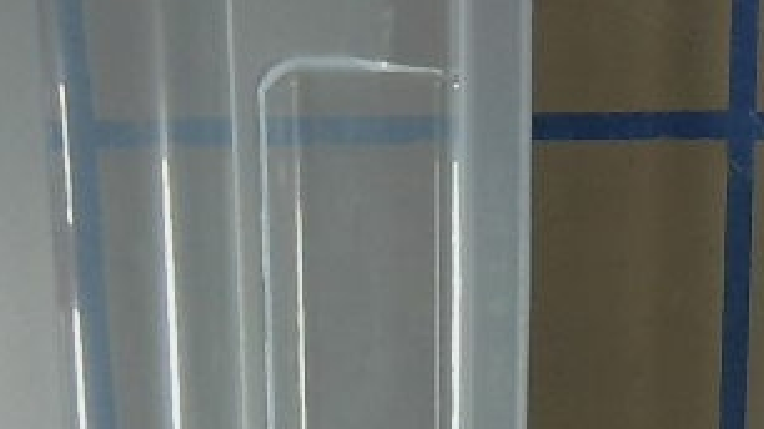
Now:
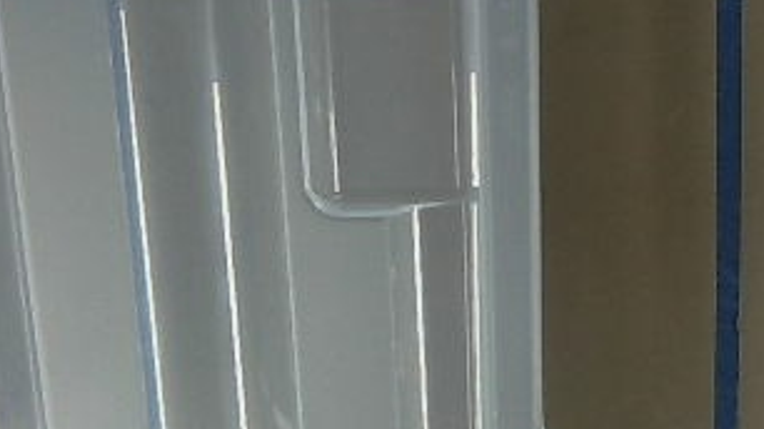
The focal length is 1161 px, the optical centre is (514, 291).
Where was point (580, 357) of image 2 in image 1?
out of view
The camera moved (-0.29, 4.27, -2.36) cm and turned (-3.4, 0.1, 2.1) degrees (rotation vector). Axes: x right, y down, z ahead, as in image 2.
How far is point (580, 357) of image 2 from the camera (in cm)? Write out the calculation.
Same point in image 1: out of view, so can't triangulate
Depth by eye ≈ 48.0 cm
